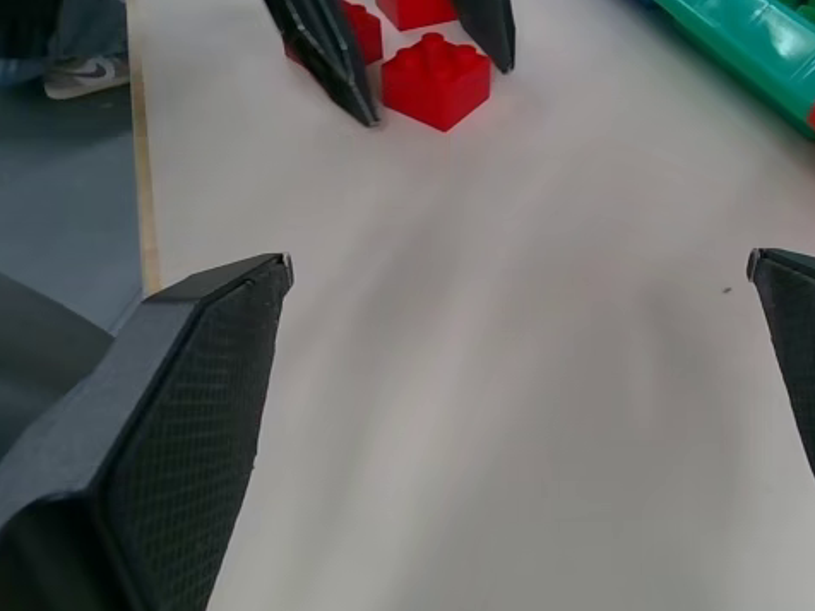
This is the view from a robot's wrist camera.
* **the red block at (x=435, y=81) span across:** 40 mm
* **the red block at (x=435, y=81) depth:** 244 mm
